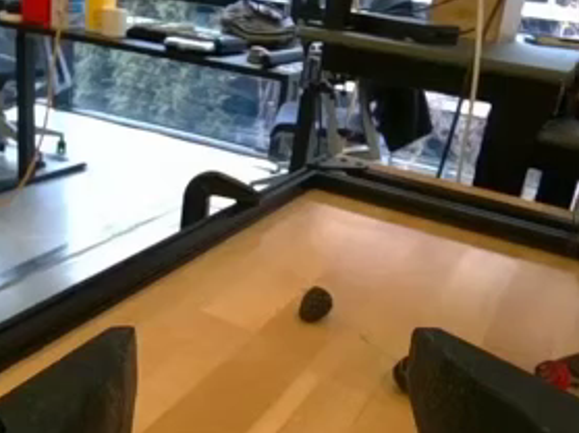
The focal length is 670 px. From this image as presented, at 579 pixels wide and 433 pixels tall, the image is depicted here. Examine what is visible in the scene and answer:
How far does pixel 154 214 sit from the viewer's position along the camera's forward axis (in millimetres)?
2863

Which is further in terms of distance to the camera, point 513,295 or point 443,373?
point 513,295

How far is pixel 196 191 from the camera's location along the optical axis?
687mm

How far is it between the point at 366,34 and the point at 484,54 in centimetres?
21.8

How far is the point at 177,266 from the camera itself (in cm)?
55.0

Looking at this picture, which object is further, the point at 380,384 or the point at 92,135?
the point at 92,135

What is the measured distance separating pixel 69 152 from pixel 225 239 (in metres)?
2.99

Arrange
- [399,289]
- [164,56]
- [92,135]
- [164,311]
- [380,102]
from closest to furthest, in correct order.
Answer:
[164,311], [399,289], [164,56], [380,102], [92,135]

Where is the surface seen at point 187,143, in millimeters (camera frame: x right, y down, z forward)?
(-591, -413, 3836)

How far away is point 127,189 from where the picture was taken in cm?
307.6

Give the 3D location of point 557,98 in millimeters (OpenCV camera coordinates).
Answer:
(368, -163, 985)

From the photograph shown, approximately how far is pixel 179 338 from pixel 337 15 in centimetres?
81.8

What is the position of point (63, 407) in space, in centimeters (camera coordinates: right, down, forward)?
(-2.6, 2.2, 7.4)

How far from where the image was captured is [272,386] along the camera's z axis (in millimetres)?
416

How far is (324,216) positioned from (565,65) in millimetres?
523

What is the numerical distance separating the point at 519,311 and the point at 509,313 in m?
0.01

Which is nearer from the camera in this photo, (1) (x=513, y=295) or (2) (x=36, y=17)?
(1) (x=513, y=295)

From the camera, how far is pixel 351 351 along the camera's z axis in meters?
0.47

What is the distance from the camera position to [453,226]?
2.429 ft

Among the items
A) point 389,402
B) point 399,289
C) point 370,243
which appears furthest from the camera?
point 370,243

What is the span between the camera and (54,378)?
0.08m

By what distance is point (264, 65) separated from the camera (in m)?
2.06

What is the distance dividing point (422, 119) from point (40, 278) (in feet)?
5.17
